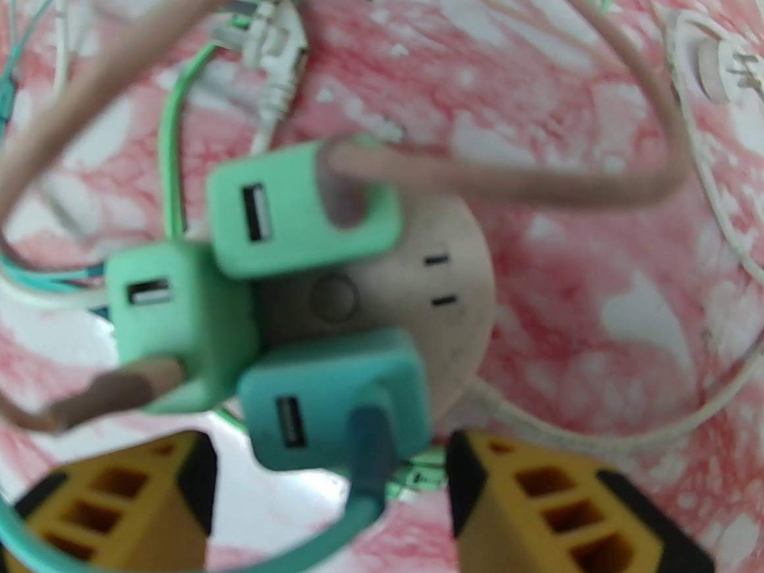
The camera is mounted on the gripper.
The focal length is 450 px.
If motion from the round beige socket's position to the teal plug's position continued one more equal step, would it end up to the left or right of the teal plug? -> left
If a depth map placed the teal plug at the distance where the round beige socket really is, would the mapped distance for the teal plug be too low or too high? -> too high
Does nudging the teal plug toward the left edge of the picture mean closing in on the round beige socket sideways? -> no
